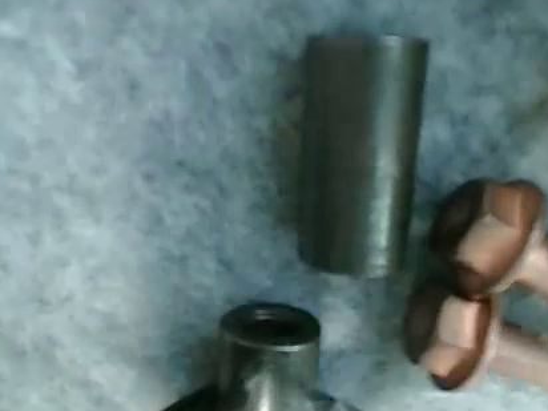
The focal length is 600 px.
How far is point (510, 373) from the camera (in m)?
0.105
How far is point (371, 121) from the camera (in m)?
0.082
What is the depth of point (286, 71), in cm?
9.3
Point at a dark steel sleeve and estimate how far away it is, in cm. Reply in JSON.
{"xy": [266, 375], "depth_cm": 9.6}
